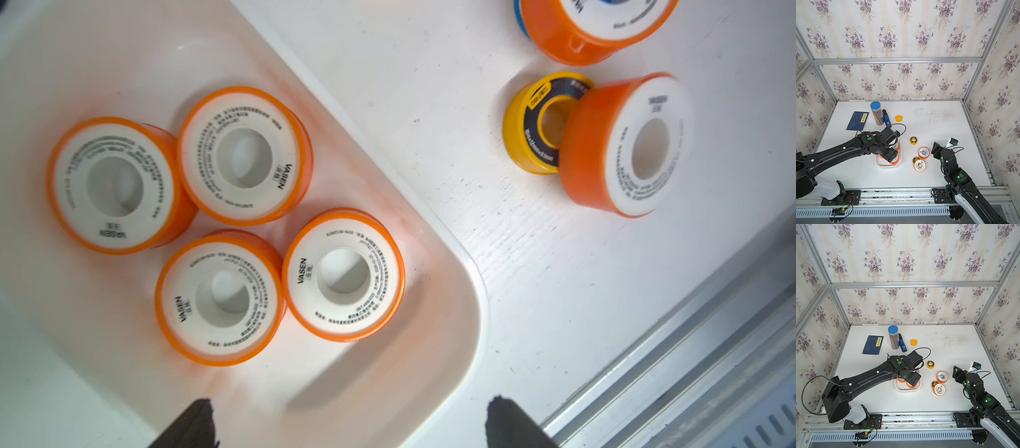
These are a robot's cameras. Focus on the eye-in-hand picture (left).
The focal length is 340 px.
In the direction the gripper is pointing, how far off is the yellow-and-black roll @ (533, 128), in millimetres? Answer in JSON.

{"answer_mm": 139}

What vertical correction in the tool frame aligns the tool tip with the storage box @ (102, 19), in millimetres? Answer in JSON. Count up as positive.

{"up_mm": 96}

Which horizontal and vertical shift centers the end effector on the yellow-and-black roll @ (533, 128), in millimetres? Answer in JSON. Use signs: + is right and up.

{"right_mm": 100, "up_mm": 45}

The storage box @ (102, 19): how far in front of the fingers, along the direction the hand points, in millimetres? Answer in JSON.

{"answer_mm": 125}

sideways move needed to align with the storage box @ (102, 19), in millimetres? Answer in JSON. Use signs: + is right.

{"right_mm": -125}

